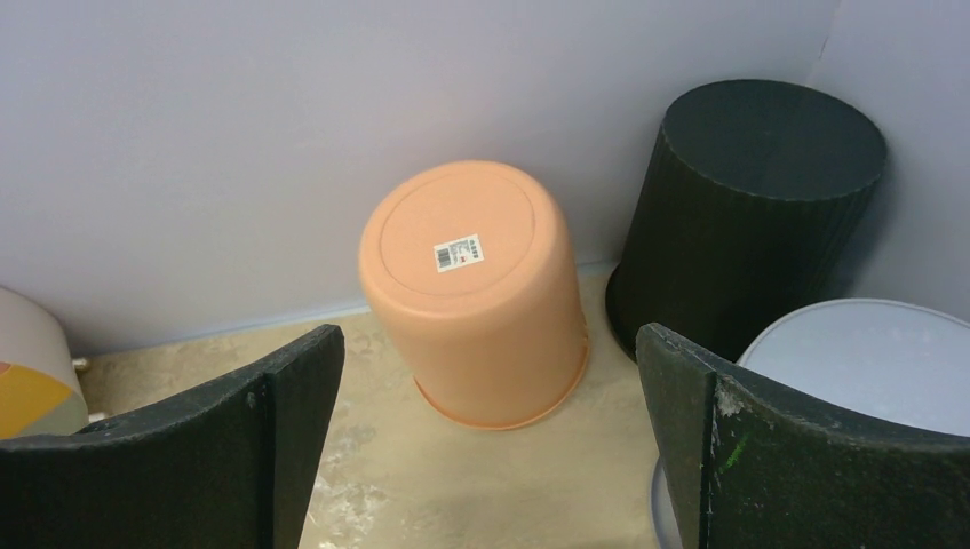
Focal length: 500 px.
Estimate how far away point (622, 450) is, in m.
0.565
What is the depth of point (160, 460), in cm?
6.6
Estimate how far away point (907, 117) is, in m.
0.405
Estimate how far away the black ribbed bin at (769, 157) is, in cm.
44.4
